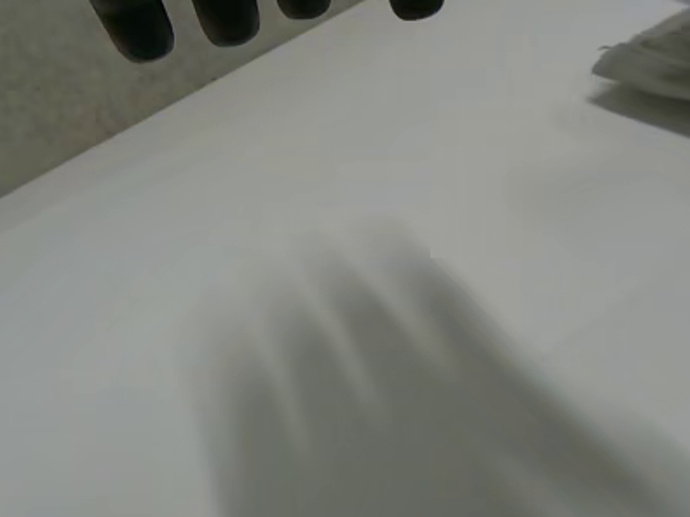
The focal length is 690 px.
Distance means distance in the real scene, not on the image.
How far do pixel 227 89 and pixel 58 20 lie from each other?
0.152 m

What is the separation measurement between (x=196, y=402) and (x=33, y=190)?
0.425m

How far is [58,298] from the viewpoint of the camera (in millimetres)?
407

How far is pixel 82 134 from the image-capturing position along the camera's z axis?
0.656 metres

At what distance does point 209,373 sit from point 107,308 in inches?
4.29

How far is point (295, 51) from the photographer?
62.9 cm

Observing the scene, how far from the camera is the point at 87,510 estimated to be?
258 mm

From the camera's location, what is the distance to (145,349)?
32.5 cm

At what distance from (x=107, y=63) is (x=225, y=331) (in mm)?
422

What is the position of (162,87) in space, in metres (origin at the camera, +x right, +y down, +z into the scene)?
(-0.168, -0.161, 0.661)

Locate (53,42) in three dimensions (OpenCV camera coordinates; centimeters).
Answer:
(-25.1, -18.8, 62.0)

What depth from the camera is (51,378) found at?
0.342 m

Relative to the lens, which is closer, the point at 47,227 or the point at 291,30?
the point at 47,227

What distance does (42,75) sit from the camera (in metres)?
0.628

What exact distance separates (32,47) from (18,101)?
4.9cm

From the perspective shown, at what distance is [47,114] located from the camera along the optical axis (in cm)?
64.1

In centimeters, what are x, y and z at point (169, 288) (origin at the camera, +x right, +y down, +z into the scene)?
(-8.7, 1.5, 36.0)

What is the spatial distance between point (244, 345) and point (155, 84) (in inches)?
17.15

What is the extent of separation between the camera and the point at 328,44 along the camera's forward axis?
0.605 meters
